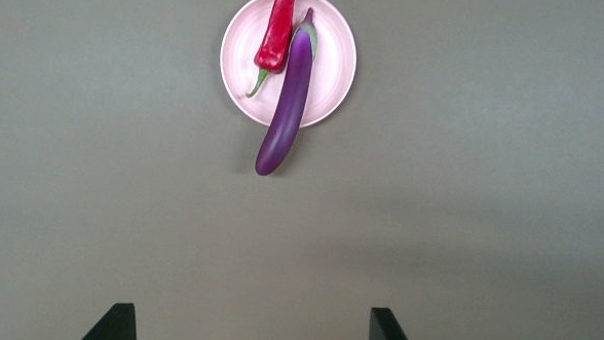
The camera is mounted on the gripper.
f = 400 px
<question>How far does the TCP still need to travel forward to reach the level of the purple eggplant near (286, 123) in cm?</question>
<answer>40.1 centimeters.</answer>
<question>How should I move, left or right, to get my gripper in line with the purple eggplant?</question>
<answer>Right.</answer>
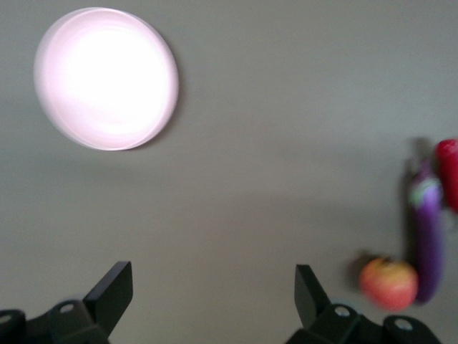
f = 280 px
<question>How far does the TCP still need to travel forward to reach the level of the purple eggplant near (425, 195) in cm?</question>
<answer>24.2 centimeters.</answer>
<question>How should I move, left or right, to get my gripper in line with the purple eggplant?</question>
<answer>Right.</answer>
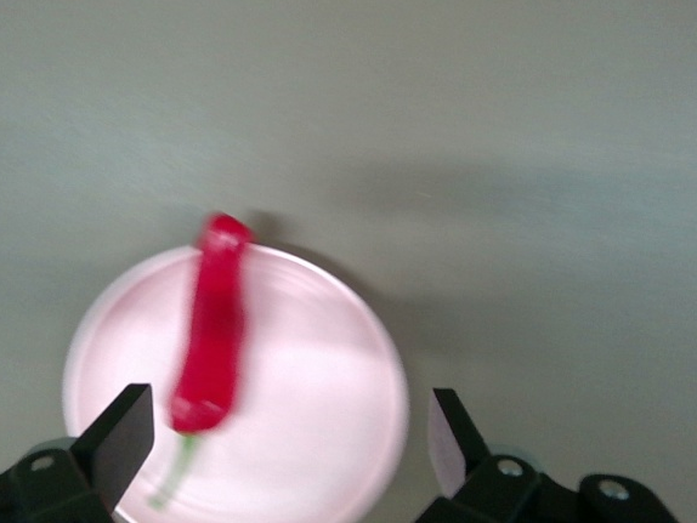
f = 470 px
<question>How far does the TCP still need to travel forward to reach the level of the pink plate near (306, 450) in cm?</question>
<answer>12.7 centimeters.</answer>
